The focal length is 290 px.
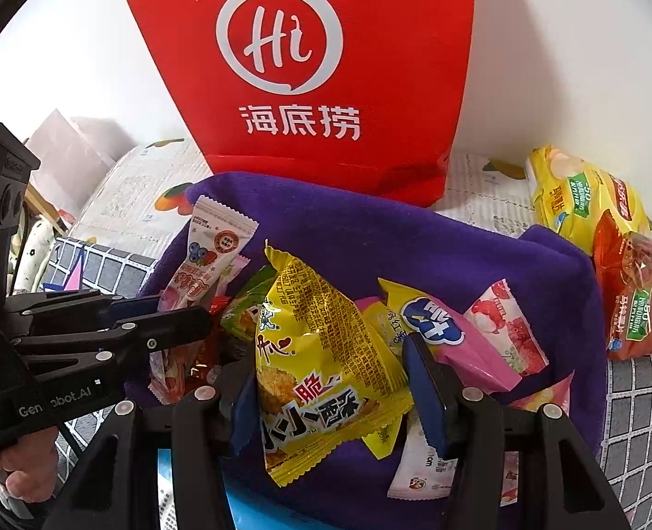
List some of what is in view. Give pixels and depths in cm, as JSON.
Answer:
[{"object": "red paper bag", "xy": [315, 61], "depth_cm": 13.8}, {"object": "yellow snack bag", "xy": [319, 363], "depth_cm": 9.1}]

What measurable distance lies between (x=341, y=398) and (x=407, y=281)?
0.128 m

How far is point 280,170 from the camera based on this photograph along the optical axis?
9.29 inches

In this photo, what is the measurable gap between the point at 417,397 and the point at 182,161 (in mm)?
391

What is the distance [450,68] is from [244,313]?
18.3 centimetres

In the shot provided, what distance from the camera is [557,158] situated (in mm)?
192

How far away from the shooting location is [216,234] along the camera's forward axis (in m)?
0.150

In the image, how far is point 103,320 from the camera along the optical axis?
0.120m

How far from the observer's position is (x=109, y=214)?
1.015 ft

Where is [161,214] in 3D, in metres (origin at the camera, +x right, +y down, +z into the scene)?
(-0.192, -0.058, 0.289)

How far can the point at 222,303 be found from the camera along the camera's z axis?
176 millimetres

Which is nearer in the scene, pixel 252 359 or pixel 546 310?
pixel 252 359

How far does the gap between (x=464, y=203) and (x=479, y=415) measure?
22.6 centimetres

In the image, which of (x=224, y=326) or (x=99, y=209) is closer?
(x=224, y=326)

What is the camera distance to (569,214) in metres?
0.171

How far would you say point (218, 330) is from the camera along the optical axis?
16.6cm

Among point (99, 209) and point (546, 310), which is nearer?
point (546, 310)

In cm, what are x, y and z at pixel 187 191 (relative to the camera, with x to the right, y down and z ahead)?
(-13.6, -7.1, 24.9)
